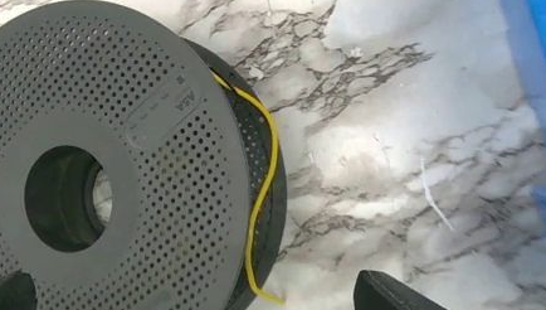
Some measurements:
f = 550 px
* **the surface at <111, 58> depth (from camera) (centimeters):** 27
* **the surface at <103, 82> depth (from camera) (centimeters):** 27
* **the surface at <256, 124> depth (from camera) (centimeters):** 29
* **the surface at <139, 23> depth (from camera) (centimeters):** 26
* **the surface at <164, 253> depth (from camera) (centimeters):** 25
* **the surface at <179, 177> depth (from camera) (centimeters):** 25
